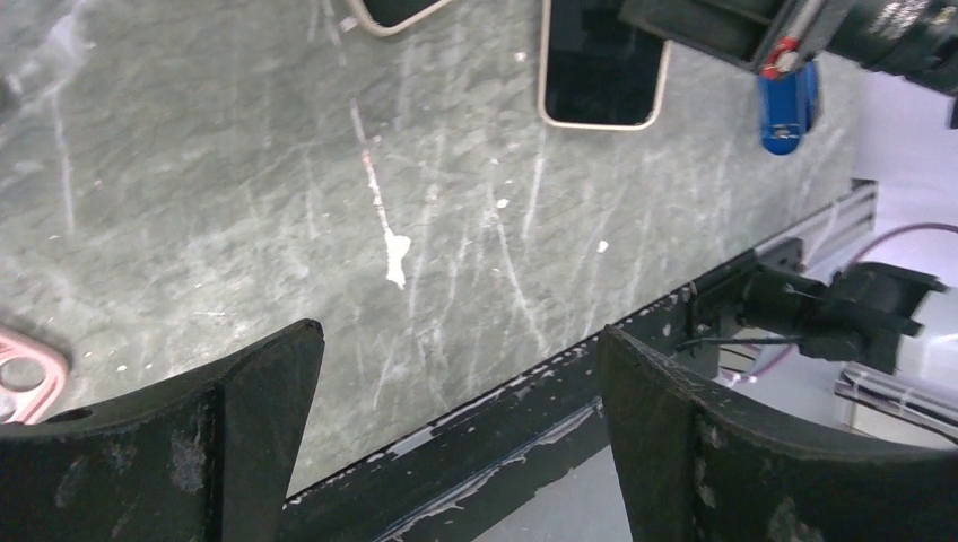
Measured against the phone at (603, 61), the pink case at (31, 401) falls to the left in the image.
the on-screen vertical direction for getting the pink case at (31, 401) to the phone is up
